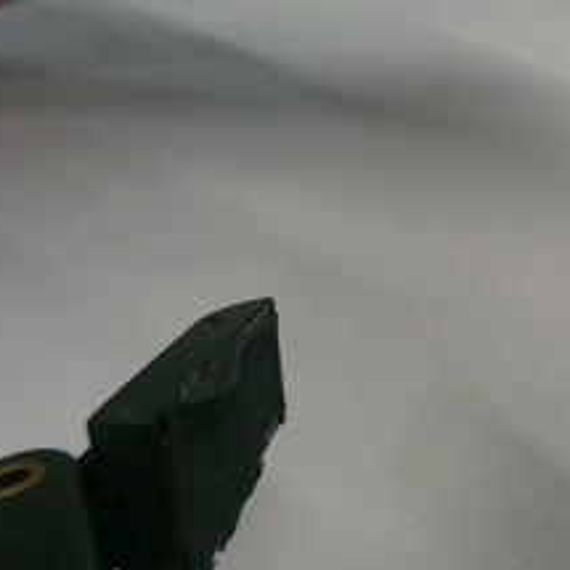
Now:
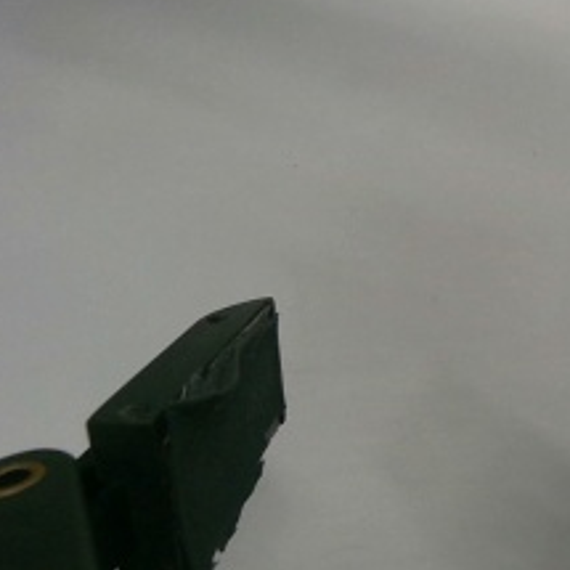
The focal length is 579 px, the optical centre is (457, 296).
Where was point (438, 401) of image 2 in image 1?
[442, 405]
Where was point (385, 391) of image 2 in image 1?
[390, 394]
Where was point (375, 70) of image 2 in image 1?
[380, 78]
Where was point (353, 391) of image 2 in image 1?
[359, 394]
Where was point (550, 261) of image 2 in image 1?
[552, 266]
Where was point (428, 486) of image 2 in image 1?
[432, 488]
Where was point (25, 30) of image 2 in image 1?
[36, 38]
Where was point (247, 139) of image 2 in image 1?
[255, 145]
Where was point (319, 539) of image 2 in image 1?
[325, 539]
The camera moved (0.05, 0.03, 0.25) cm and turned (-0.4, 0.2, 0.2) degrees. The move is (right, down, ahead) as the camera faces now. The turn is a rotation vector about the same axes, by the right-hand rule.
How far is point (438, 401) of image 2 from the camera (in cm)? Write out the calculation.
In image 1: (442, 405)
Lens distortion: small
Without the rotation = (442, 405) rotated by (0.4, -0.2, -0.2) degrees = (440, 401)
Disparity in x = 440 - 438 = 2 px, too small to triangulate
Depth ≈ 13.6 cm
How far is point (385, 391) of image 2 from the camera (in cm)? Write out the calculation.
In image 1: (390, 394)
Lens distortion: small
Without the rotation = (390, 394) rotated by (0.4, -0.2, -0.2) degrees = (388, 390)
Disparity in x = 388 - 385 = 3 px, too small to triangulate
Depth ≈ 13.7 cm
